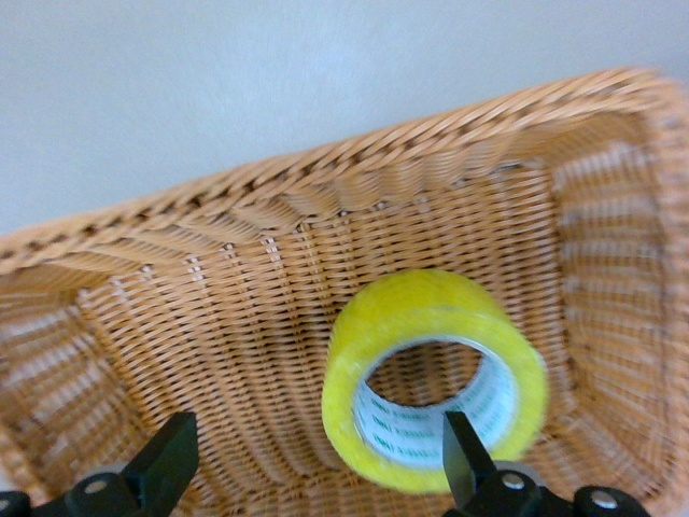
What's the approach-axis offset to the tape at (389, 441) from the fingertips?
Answer:
2.3 inches
Am I to the right of the tape, meaning I should slide left? Write 1 for yes and 0 for no.
Answer:
0
Does the ray from the fingers go within 1.4 inches of the brown basket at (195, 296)? Write 1 for yes and 0 for no.
Answer:
0
how far till the fingertips are even with the brown basket
Answer:
3.2 inches
on the wrist cam picture how far up or down is the tape from where the fingers aim
Answer:
1.6 inches down
